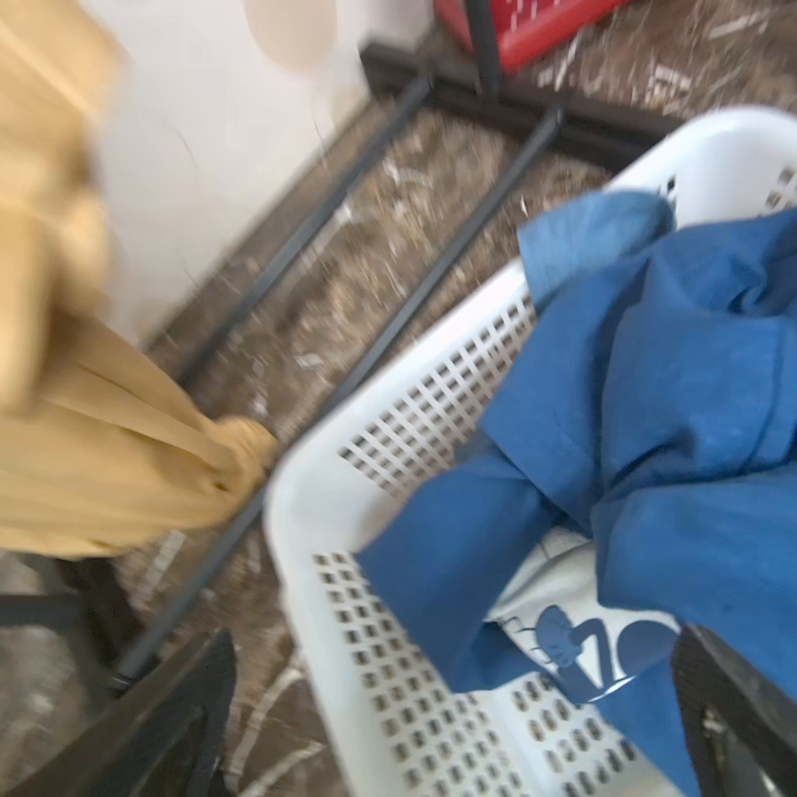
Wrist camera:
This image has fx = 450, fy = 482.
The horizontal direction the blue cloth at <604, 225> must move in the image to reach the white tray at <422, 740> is left.
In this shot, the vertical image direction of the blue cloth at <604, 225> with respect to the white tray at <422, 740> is up.
